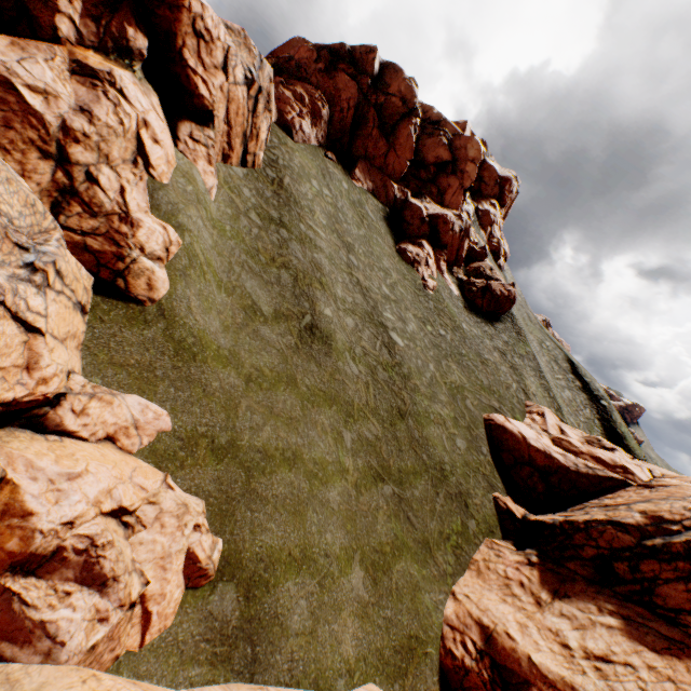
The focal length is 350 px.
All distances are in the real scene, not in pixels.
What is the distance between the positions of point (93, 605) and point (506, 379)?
3454cm

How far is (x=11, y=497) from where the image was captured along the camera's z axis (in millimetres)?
6801

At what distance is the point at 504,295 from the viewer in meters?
42.0

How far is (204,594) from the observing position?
9.80 metres

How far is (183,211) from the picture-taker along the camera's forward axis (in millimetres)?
13859

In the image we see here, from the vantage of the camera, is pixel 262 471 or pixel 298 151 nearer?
pixel 262 471

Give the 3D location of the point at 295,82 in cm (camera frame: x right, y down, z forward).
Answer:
(-464, -2430, 3194)

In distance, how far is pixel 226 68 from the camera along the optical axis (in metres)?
17.1

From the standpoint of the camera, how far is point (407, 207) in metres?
39.1

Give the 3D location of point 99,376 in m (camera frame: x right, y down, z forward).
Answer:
(-7.03, 0.88, 9.89)

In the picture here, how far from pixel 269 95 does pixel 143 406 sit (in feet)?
67.0

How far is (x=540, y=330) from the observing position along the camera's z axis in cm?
6278

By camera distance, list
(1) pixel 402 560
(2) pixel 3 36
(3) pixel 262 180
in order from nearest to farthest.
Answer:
(2) pixel 3 36 < (1) pixel 402 560 < (3) pixel 262 180

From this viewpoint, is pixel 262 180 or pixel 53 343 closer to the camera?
pixel 53 343

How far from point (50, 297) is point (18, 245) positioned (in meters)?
1.15

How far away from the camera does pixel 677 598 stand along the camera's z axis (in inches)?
564

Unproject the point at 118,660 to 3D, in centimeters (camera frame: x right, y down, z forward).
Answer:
(-517, 716, 786)

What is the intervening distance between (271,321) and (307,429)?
5485 millimetres

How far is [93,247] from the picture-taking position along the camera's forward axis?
419 inches

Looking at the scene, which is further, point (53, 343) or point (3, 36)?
point (3, 36)

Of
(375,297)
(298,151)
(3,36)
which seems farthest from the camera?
(298,151)

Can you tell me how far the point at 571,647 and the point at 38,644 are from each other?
17.8 m

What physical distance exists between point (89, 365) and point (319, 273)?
46.1ft
